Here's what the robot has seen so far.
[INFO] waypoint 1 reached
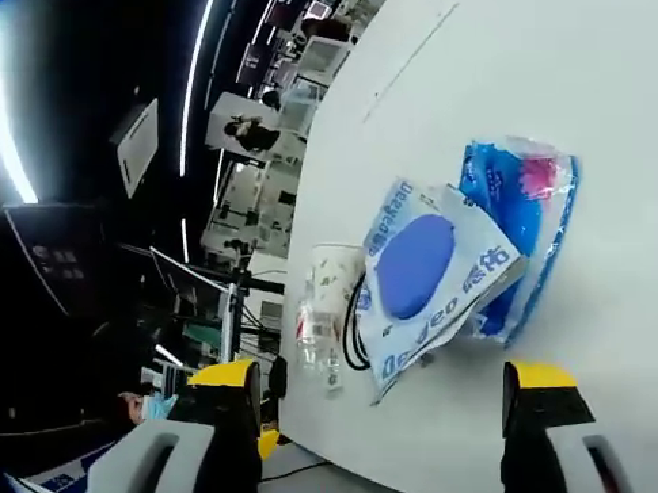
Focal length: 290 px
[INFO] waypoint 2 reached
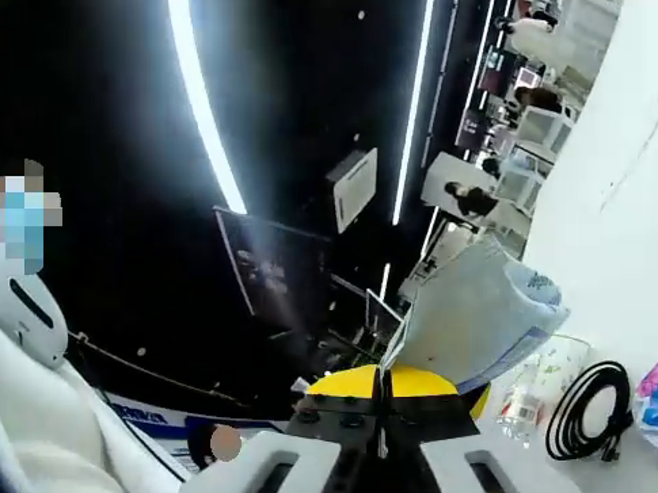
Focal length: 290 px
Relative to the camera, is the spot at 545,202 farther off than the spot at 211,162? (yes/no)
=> no
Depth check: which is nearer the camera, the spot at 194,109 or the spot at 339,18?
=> the spot at 194,109
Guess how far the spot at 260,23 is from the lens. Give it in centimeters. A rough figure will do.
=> around 158 cm
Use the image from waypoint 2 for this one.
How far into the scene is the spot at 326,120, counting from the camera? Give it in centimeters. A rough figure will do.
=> around 278 cm
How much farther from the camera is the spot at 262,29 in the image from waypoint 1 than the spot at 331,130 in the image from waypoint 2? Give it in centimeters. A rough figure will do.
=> 129 cm
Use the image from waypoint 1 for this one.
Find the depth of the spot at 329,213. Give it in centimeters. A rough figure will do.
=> around 56 cm
